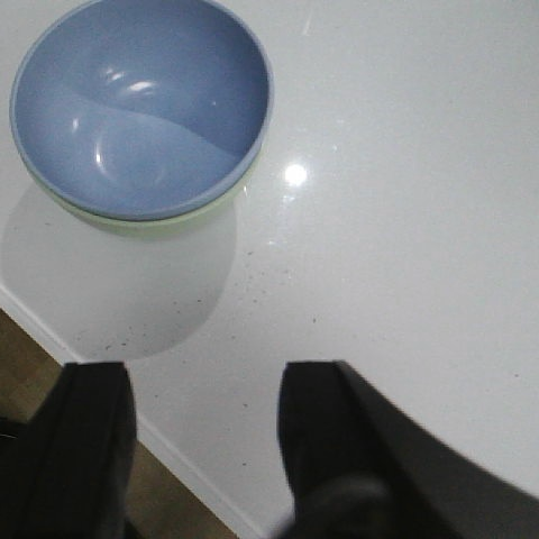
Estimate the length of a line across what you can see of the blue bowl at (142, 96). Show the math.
Physical size ≈ 13.2 cm
Edge pixels: (10, 110), (267, 110)
Size in the image = 267 - 10 = 257 px
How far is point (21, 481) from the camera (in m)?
0.075
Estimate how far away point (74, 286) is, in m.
0.316
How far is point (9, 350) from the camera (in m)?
1.022
